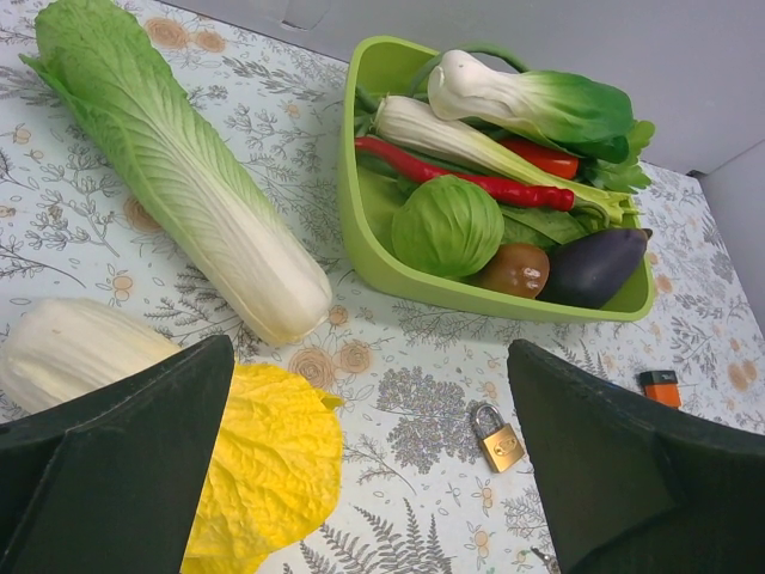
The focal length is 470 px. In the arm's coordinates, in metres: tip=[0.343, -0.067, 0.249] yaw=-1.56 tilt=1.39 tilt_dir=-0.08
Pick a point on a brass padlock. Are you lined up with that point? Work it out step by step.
Brass padlock: at (503, 451)
Where the gripper would land if lowered straight down: (263, 427)
Error right in the picture ≈ 0.234 m
Error up in the picture ≈ 0.016 m (as if seen from straight overhead; perspective puts the point's pixel below the landing spot)
Picture right, in the arm's axes = (cos(yaw), sin(yaw)) = (cos(-1.56), sin(-1.56)) = (0.011, -1.000)
Picture up, in the arm's axes = (-sin(yaw), cos(yaw)) = (1.000, 0.011)
Move = error right × picture right + error up × picture up = 0.234 × (0.011, -1.000) + 0.016 × (1.000, 0.011) = (0.019, -0.234) m
Goal = tip + move = (0.343, -0.067) + (0.019, -0.234) = (0.362, -0.301) m
Length of the move = √(0.019² + (-0.234)²) = 0.235 m
Lined up (within 0.02 m)? 0.235 ≥ 0.02, so no
